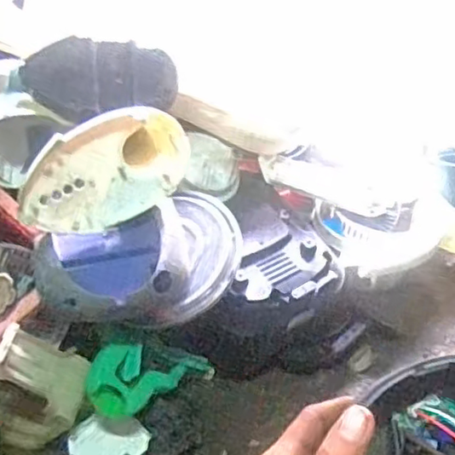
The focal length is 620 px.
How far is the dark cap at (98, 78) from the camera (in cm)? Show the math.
Endpoints: (22, 84), (174, 63)
True size ≈ 23.1 cm
Apparent size = √((174 − 22)² + (84 − 63)²) = 153 px
Distance from the camera = focal length × true size ÷ apparent size = 620 × 23.1 ÷ 153 = 93.6 cm
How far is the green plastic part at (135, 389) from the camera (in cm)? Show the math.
Endpoints: (99, 413), (203, 357)
True size ≈ 17.7 cm
Apparent size = √((203 − 99)² + (413 − 357)²) = 118 px
Distance from the camera = focal length × true size ÷ apparent size = 620 × 17.7 ÷ 118 = 93.0 cm
